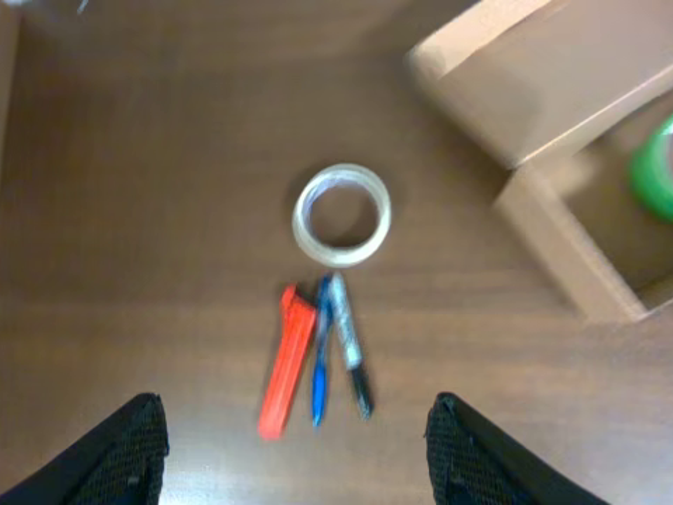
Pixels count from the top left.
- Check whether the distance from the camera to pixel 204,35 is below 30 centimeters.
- no
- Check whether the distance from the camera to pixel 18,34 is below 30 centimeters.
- no
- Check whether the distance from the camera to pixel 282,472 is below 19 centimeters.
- no
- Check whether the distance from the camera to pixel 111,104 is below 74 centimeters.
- yes
